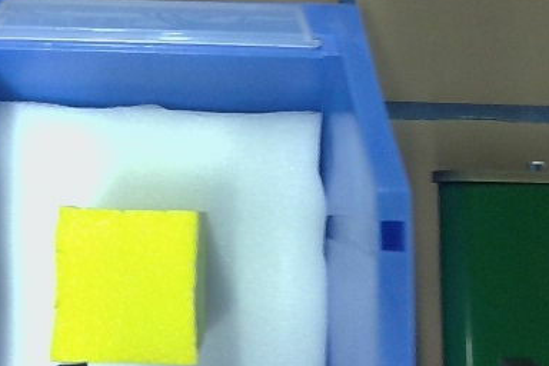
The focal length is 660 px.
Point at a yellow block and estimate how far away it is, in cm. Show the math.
Location: (126, 295)
Edges: (124, 362), (128, 211)
Apparent span = sqrt((128 - 124)^2 + (362 - 211)^2) = 151 px
Physical span: about 6.0 cm
Distance from the camera = focal length * physical span / apparent span = 660 * 6.0 / 151 = 26.2 cm
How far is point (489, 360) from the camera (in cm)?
28.0
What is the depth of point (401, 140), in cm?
36.0
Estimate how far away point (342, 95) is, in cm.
28.4
